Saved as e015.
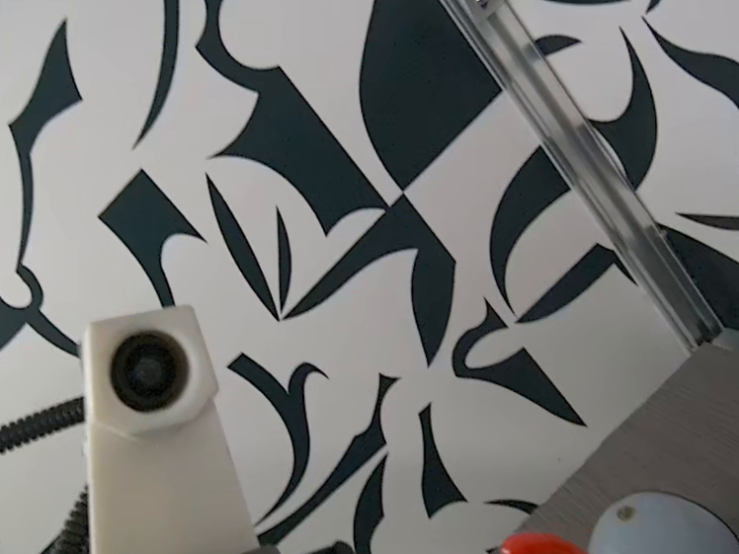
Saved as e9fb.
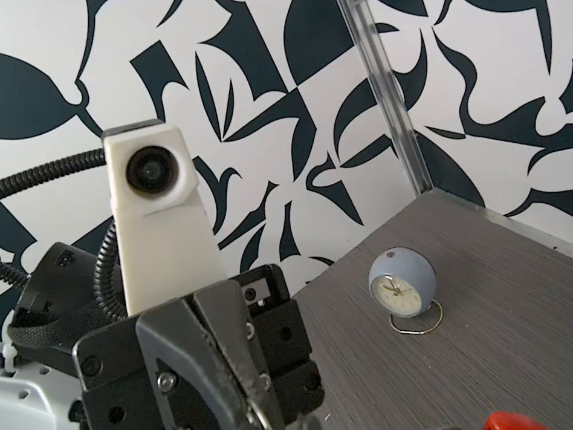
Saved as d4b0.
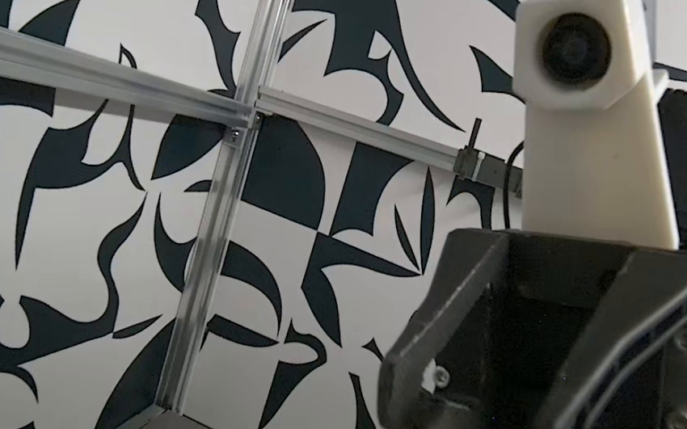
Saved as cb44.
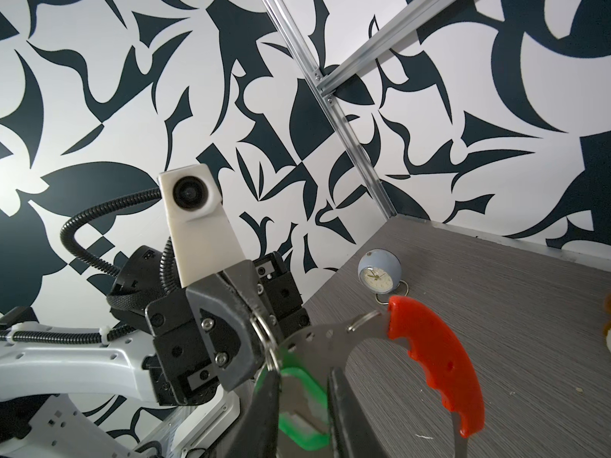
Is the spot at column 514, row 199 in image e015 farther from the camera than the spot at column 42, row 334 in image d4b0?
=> yes
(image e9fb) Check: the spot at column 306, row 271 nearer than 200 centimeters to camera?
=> yes
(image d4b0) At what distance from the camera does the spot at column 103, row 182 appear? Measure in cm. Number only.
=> 58.7
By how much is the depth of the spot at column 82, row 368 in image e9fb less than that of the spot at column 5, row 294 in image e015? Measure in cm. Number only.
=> 40.7
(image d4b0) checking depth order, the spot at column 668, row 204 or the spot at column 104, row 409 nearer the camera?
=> spot at column 668, row 204
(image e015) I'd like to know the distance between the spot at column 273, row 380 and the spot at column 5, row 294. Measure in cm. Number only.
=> 25.1
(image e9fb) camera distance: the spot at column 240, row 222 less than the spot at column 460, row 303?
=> no
